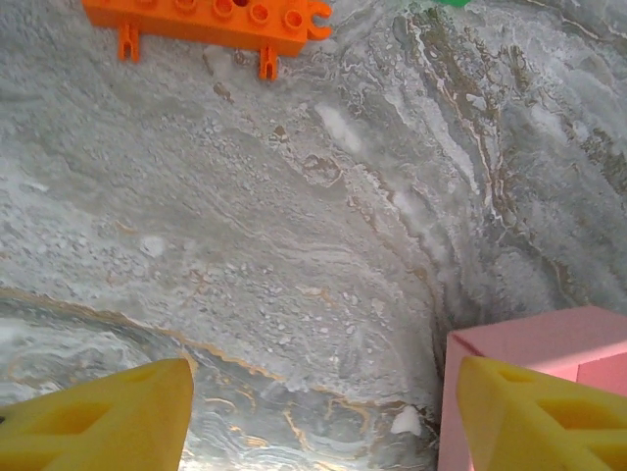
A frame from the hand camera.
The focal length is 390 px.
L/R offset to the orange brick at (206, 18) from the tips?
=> 5.3 cm to the left
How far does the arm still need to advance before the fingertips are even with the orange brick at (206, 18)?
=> roughly 12.5 cm
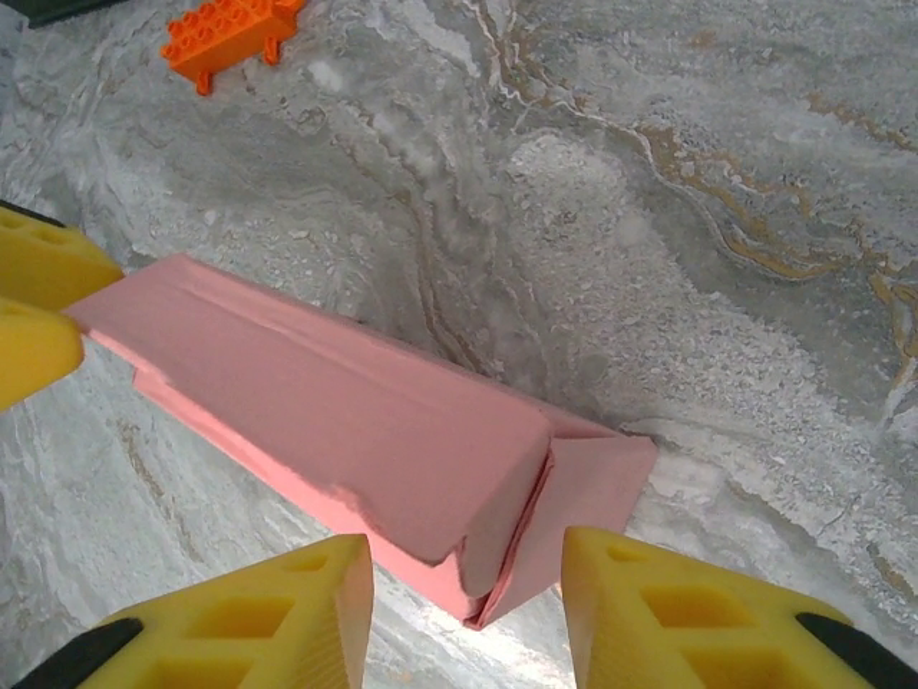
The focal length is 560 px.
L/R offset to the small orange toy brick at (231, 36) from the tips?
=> 13.6 cm to the left
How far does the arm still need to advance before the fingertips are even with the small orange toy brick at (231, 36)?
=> roughly 30.7 cm
